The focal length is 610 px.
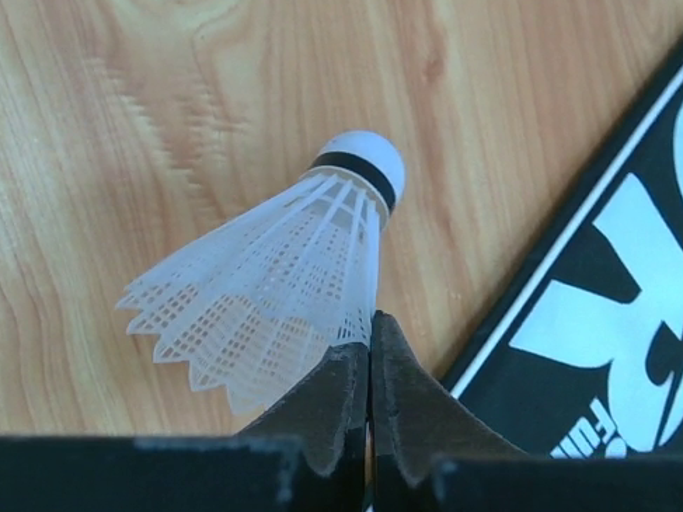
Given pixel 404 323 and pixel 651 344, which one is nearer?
pixel 404 323

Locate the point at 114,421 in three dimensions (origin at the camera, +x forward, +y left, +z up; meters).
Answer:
(0.187, 0.069, -0.050)

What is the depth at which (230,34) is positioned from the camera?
192 millimetres

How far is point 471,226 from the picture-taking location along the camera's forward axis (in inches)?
8.94

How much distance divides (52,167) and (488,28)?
0.158 metres

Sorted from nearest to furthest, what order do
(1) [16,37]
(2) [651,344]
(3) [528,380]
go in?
(1) [16,37]
(3) [528,380]
(2) [651,344]

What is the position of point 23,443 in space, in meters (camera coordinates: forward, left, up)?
(0.035, 0.018, -0.011)

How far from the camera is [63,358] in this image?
18.2 centimetres

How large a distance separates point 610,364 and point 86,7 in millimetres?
220

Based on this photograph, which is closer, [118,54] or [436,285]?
[118,54]

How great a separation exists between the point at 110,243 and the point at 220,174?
3.9 cm

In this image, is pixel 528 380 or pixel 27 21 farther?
pixel 528 380

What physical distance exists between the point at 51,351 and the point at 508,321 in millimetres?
149

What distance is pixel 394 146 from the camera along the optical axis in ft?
0.703

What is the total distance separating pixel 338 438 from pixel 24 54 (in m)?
0.152

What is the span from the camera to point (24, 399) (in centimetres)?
17.9

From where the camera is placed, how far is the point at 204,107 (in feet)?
0.627

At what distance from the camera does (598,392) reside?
0.231m

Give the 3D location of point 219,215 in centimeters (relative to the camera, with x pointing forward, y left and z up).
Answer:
(19.4, 3.8, 1.3)

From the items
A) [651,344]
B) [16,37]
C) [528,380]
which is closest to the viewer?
[16,37]

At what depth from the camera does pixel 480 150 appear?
226mm

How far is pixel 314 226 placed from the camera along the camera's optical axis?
0.163 metres

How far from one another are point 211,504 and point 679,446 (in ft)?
0.918
